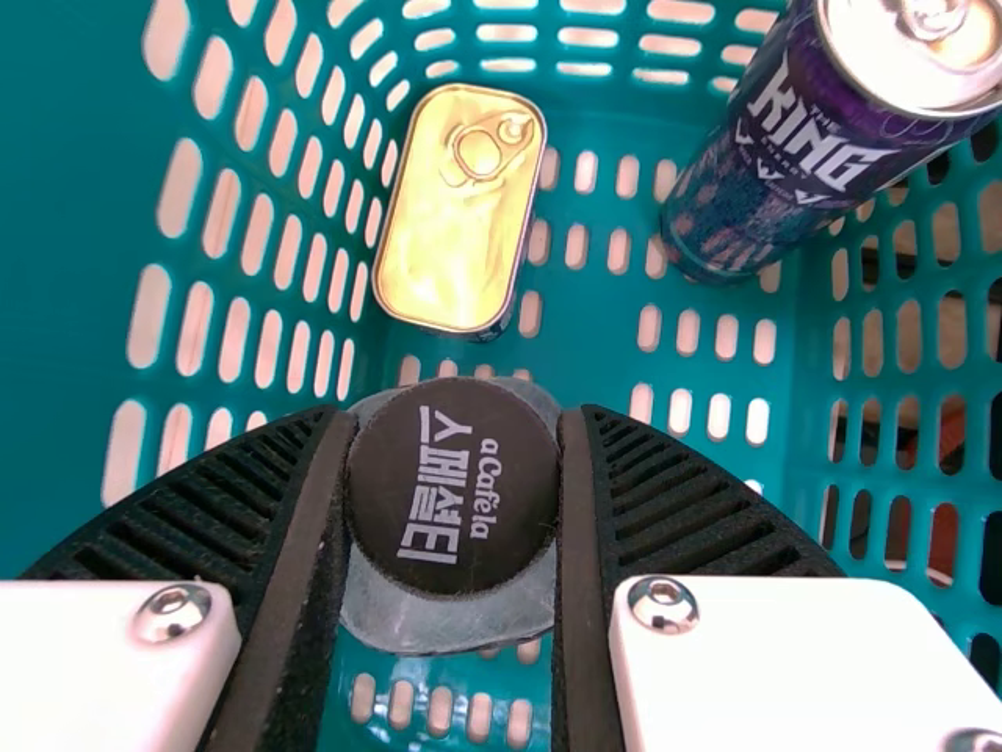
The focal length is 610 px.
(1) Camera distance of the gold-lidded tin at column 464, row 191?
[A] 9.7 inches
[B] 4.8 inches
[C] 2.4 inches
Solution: A
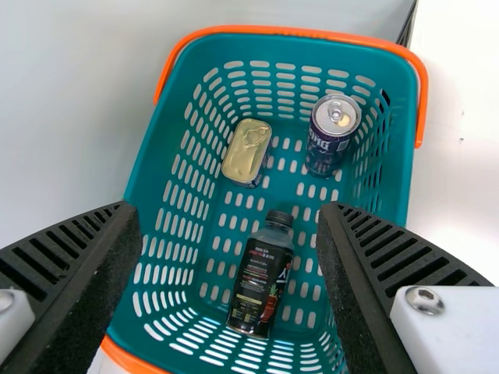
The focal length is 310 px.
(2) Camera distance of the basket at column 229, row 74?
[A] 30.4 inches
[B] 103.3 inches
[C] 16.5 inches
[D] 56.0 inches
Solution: C
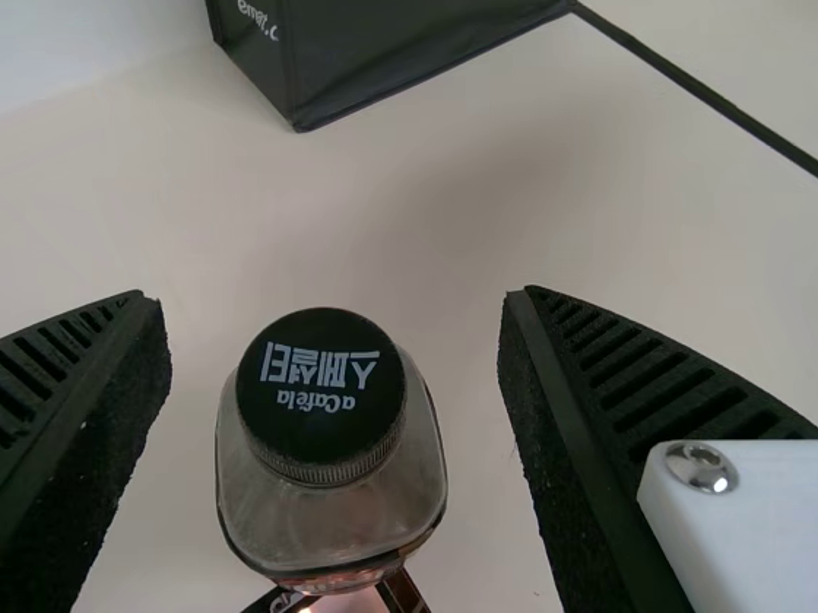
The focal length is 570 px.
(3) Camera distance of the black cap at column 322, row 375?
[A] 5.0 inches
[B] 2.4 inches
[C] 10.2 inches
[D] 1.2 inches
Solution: A
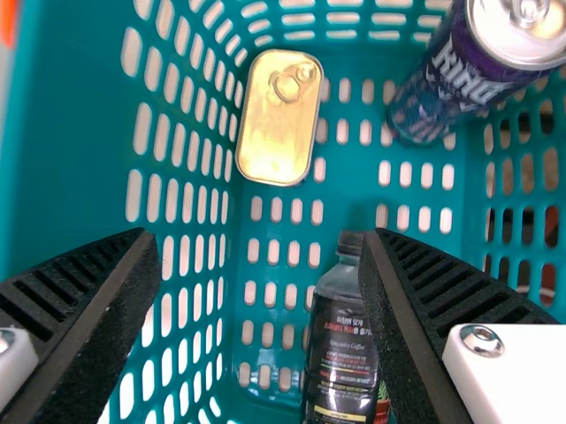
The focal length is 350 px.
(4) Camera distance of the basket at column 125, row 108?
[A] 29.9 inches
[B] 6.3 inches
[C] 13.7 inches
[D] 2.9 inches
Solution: B
